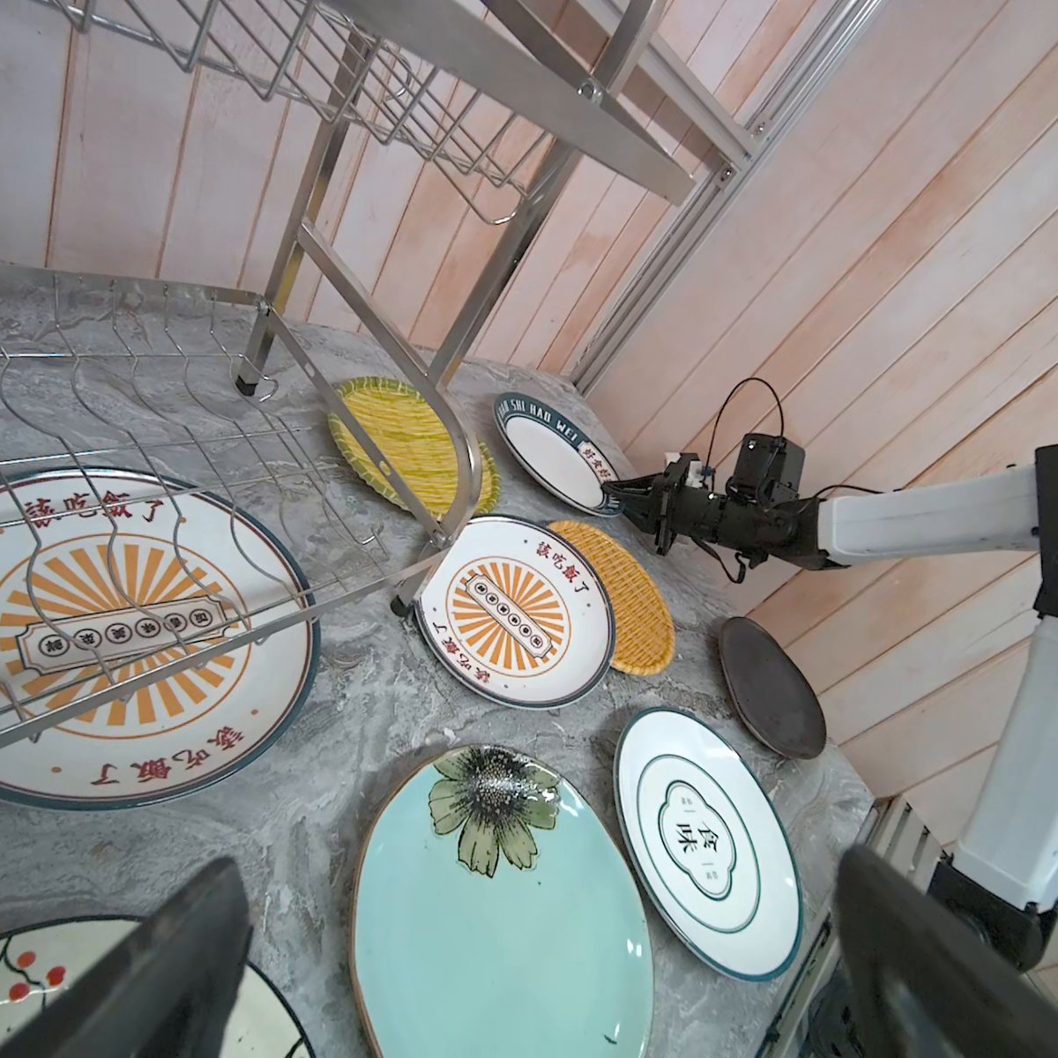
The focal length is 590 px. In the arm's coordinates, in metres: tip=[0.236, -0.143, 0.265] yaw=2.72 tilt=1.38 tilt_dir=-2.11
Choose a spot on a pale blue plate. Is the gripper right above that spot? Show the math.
Pale blue plate: at (498, 917)
Spot straight below the gripper: below the image
Gap right in the image ≈ 0.130 m
Gap up in the image ≈ 0.097 m
Image right, in the arm's axes = (cos(yaw), sin(yaw)) = (cos(2.72), sin(2.72)) = (-0.912, 0.409)
Image up, in the arm's axes = (-sin(yaw), cos(yaw)) = (-0.409, -0.912)
Move = gap right × image right + gap up × image up = 0.130 × (-0.912, 0.409) + 0.097 × (-0.409, -0.912) = (-0.158, -0.035) m
Goal = tip + move = (0.236, -0.143) + (-0.158, -0.035) = (0.078, -0.178) m
Distance to move = √((-0.158)² + (-0.035)²) = 0.162 m
Lined up (within 0.02 m)? 0.162 ≥ 0.02, so no
